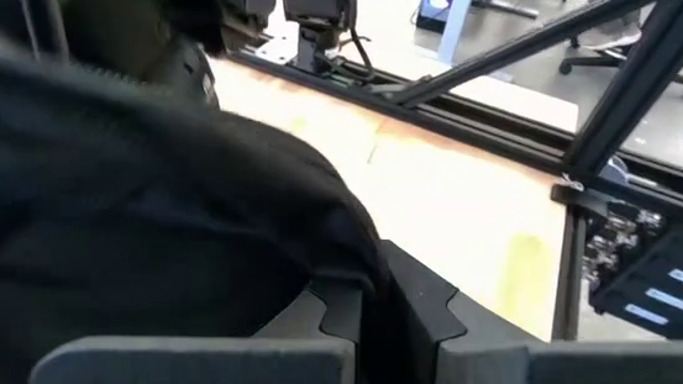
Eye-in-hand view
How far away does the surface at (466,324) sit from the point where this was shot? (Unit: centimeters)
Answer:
6.3 cm
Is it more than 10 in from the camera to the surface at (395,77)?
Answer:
Yes
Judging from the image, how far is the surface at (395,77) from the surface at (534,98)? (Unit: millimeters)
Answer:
222 mm
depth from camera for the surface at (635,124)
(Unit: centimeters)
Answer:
41.8 cm
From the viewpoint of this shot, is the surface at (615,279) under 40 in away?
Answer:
Yes
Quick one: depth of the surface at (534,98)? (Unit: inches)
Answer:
24.3 in
